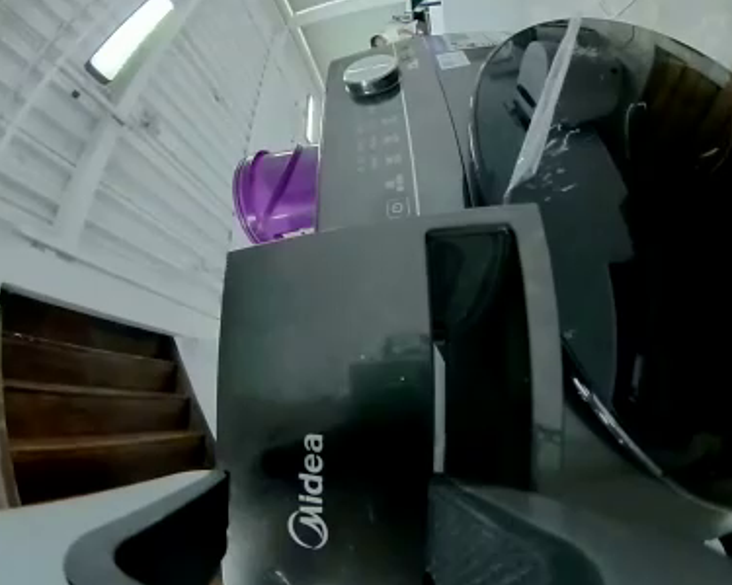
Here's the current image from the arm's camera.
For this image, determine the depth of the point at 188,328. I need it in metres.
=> ~1.914 metres
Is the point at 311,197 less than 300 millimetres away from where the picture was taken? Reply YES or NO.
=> NO
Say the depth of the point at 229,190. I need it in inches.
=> ~114.2 inches
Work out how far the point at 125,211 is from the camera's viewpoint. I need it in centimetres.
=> ~167.9 centimetres
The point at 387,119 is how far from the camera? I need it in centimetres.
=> ~29.3 centimetres
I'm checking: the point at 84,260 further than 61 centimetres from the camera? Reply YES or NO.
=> YES
